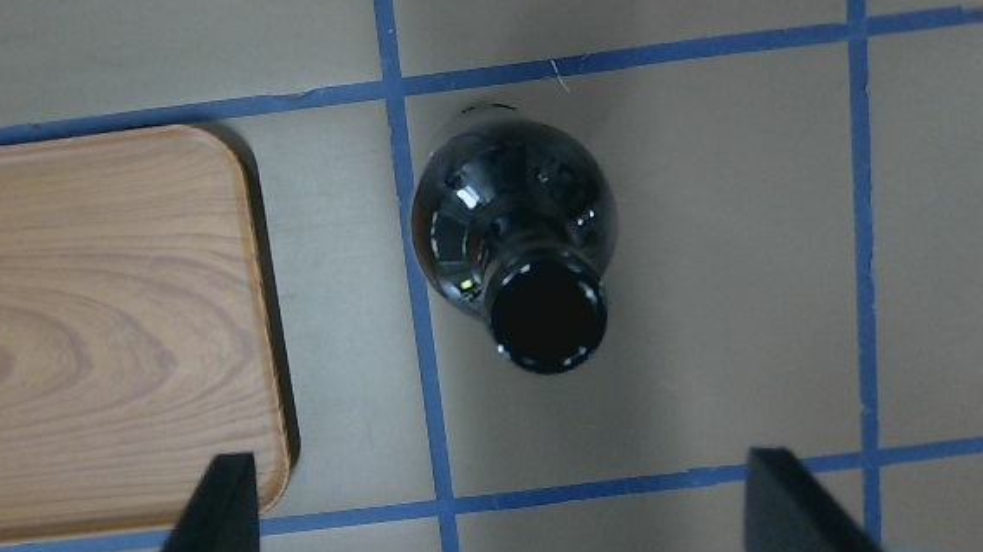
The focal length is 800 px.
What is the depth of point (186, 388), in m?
0.447
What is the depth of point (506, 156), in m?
0.267
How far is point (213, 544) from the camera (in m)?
0.119
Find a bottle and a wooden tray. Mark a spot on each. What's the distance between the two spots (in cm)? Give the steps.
Bottle: pixel (546, 198), depth ≈ 25.4 cm
Wooden tray: pixel (73, 343), depth ≈ 44.3 cm
Difference in the image plane ≈ 25.1 cm
Depth difference = 44.3 - 25.4 = 18.9 cm
Straight-line distance = sqrt(difference in the image plane^2 + depth difference^2) = sqrt(25.1^2 + 18.9^2) = 31.4 cm
